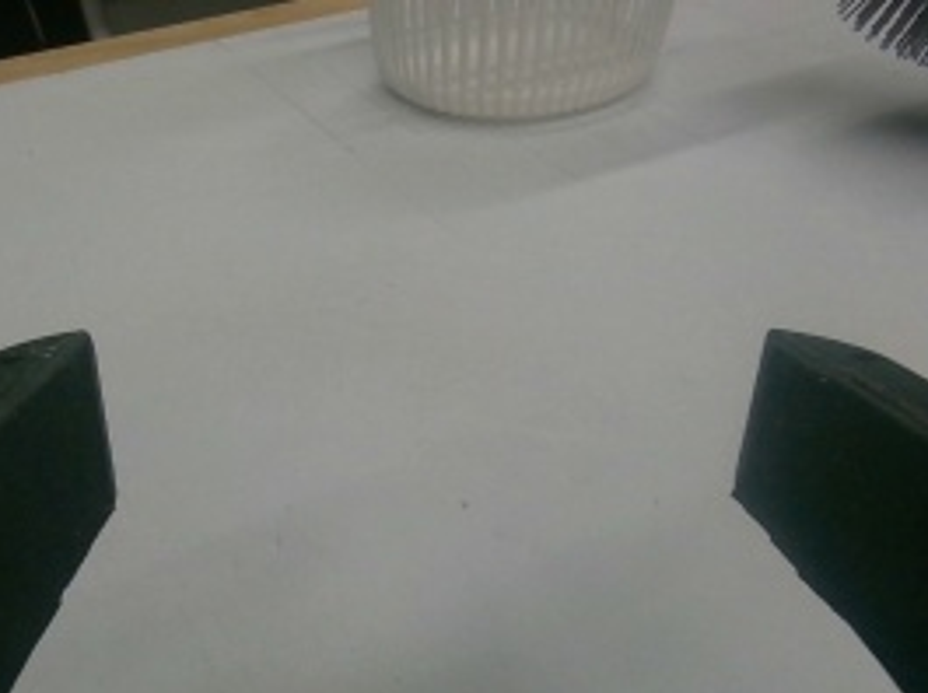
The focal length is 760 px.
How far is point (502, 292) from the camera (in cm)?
23.0
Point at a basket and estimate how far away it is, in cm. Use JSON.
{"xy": [499, 61], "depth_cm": 29.0}
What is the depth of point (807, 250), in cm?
24.3
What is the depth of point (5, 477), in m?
0.07
